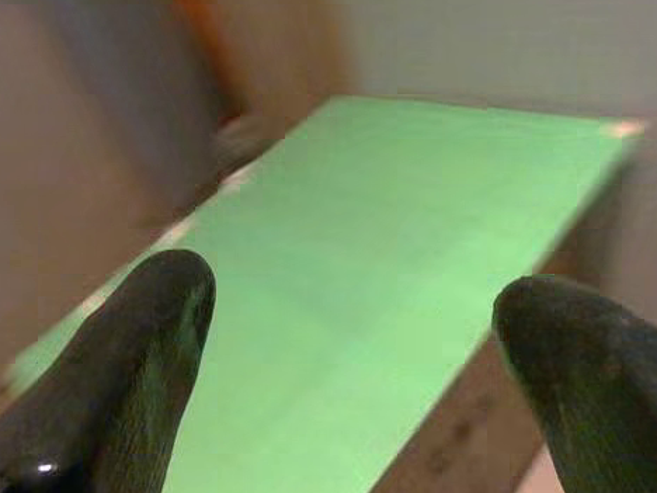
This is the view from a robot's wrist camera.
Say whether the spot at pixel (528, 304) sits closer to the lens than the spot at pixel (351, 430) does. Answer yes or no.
Yes.
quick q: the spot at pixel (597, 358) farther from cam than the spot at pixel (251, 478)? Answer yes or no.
No.
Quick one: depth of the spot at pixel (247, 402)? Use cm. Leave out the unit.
49.3
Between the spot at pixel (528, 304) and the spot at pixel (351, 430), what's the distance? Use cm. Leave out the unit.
37.8
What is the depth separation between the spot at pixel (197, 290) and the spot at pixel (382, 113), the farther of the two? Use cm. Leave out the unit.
74.8
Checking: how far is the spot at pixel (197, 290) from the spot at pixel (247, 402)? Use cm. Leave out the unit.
42.6
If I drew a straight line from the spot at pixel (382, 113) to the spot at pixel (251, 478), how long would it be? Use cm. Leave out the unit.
57.0
